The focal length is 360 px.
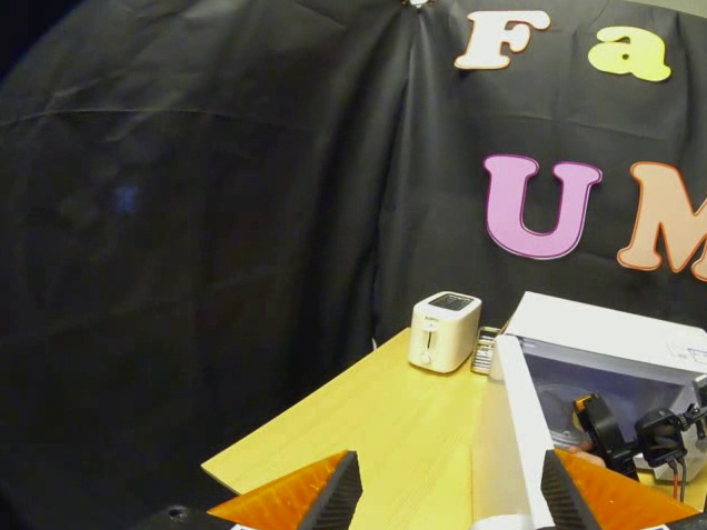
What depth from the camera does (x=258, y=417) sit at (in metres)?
0.786

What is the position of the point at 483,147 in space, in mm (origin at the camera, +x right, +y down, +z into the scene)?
(342, -387, 906)

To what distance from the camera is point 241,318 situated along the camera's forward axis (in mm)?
744

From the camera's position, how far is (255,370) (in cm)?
77.7

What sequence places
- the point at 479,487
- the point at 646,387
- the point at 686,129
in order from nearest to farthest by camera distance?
the point at 479,487, the point at 646,387, the point at 686,129

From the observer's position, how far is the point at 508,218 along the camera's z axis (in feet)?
2.871

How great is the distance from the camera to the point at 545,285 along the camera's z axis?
0.824 m

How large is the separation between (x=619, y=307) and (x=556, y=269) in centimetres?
20.5

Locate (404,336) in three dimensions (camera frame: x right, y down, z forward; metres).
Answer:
(0.133, 0.218, 0.936)

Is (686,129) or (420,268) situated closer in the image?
(686,129)

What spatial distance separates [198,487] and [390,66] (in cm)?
139.4

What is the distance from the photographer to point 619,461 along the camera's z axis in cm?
25.9

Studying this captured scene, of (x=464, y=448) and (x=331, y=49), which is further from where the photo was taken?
(x=331, y=49)

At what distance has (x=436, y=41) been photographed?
3.101ft

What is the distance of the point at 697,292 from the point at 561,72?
78.4 centimetres

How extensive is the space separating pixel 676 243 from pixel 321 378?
1.058m

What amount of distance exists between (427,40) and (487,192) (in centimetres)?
65.4

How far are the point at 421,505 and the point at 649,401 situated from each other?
438 mm

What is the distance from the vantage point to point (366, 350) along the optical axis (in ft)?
3.677

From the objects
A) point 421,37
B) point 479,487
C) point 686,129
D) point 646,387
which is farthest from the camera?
point 421,37

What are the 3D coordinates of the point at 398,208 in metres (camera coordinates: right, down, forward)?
(0.128, -0.193, 1.046)

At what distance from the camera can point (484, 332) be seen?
78.0 centimetres

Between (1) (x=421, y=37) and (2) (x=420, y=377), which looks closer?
(2) (x=420, y=377)
